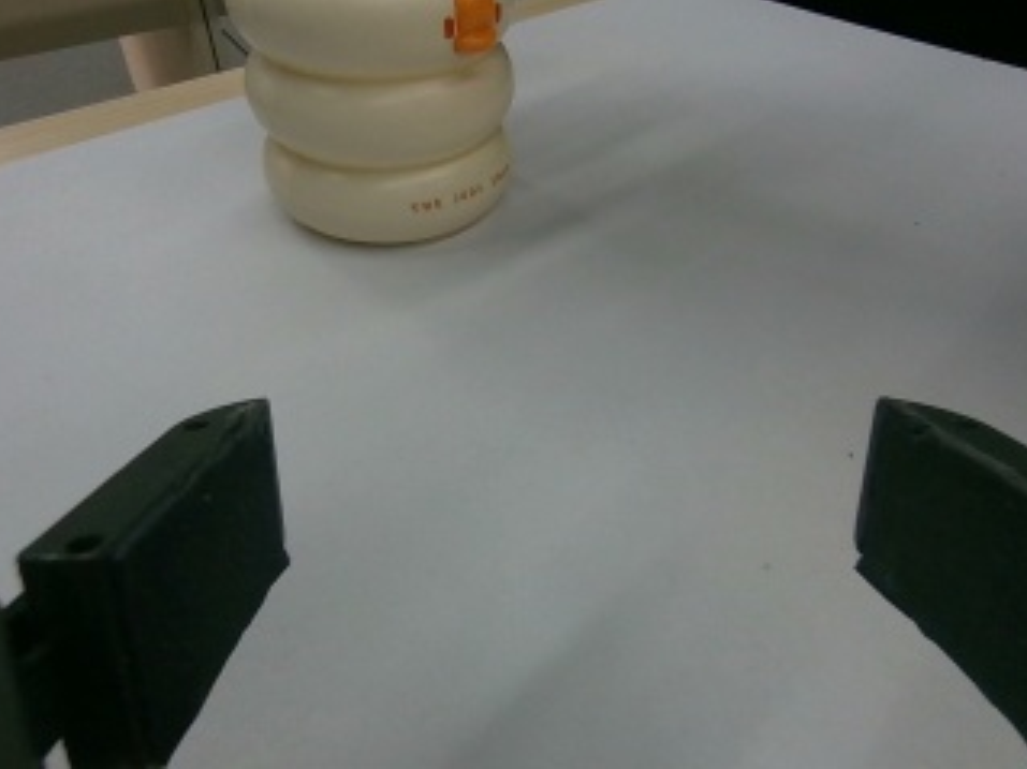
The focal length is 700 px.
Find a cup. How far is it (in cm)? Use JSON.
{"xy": [384, 143], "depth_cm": 24.5}
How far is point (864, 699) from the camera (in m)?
0.161
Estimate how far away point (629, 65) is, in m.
0.435
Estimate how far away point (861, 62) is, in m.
0.453
